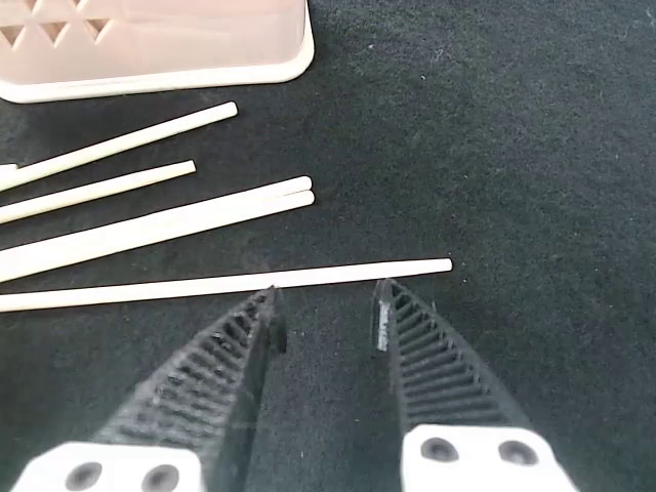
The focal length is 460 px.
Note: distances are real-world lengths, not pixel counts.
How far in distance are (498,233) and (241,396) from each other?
0.133 m

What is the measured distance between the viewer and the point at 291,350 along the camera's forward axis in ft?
0.559

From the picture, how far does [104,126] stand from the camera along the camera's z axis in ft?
0.664

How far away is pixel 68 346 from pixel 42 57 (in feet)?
0.384

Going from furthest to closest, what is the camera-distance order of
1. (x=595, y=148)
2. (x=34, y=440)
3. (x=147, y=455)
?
(x=595, y=148) > (x=34, y=440) > (x=147, y=455)

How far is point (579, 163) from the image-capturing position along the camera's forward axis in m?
0.202

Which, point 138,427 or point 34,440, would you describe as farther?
point 34,440

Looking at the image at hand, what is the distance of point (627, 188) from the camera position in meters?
0.198

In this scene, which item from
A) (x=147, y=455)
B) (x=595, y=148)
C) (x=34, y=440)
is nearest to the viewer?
(x=147, y=455)

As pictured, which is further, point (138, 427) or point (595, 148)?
point (595, 148)

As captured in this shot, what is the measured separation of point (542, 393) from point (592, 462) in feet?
0.088

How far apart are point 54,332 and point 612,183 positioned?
0.755ft

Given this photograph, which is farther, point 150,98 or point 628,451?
point 150,98

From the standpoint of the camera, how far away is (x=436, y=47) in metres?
0.223

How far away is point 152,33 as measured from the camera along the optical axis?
0.607ft

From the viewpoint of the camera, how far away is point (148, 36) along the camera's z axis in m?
0.186

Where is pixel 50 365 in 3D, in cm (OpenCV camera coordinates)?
(-9.7, 4.5, 16.7)

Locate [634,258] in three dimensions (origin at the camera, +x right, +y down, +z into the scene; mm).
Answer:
(125, 8, 187)

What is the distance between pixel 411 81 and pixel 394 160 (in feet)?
0.141

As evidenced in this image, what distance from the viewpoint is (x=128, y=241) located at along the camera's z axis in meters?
0.182

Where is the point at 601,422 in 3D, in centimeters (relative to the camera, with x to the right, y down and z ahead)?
(9.8, 6.5, 16.4)

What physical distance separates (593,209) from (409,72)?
100 millimetres

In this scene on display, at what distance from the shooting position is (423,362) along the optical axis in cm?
10.4
